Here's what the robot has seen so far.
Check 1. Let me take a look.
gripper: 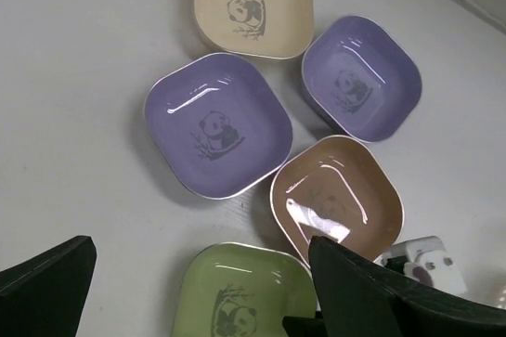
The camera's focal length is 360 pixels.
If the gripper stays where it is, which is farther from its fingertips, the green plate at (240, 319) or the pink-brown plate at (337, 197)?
the pink-brown plate
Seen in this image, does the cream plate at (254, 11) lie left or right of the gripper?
right
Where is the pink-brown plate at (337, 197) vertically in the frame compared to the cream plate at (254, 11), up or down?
down
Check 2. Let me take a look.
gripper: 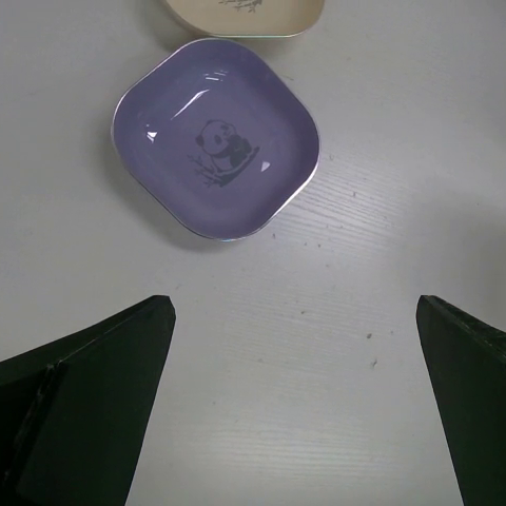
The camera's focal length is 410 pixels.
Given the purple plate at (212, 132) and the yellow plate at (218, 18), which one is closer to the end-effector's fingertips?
the purple plate
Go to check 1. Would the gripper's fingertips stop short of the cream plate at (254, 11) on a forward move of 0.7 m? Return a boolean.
false
